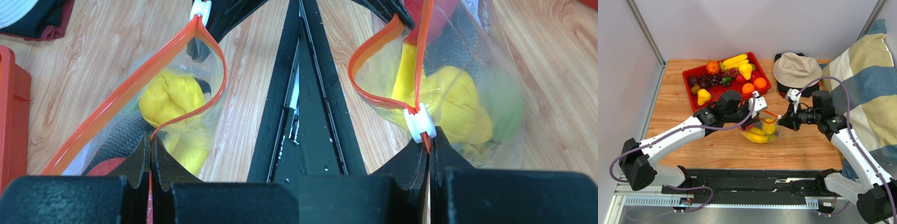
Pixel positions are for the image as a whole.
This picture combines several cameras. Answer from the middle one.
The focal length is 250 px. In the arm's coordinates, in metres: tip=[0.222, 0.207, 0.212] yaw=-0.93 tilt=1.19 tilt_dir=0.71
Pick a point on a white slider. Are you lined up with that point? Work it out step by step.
White slider: at (419, 123)
Going straight down, the gripper lands at: (427, 132)
Error right in the picture ~ 0.002 m
Error up in the picture ~ -0.001 m
Picture right, in the arm's axes = (cos(yaw), sin(yaw)) = (cos(-0.93), sin(-0.93)) = (0.598, -0.802)
Picture up, in the arm's axes = (-sin(yaw), cos(yaw)) = (0.802, 0.598)
Move = error right * picture right + error up * picture up = 0.002 * (0.598, -0.802) + (-0.001) * (0.802, 0.598) = (0.000, -0.002) m
New position = tip + move = (0.222, 0.207) + (0.000, -0.002) = (0.222, 0.205) m
Length of the move = sqrt(0.000**2 + (-0.002)**2) = 0.002 m
Lined up (within 0.02 m)? 0.002 < 0.02, so yes
